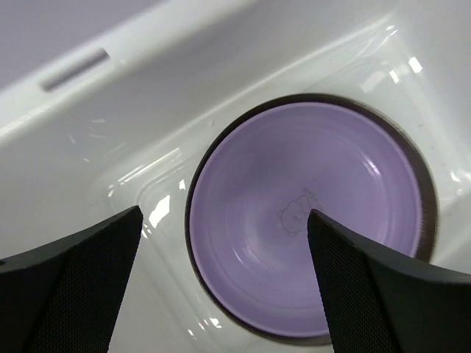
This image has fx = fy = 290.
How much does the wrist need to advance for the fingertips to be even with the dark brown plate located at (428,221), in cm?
4.8
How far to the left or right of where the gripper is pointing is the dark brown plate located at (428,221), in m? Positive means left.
-0.172
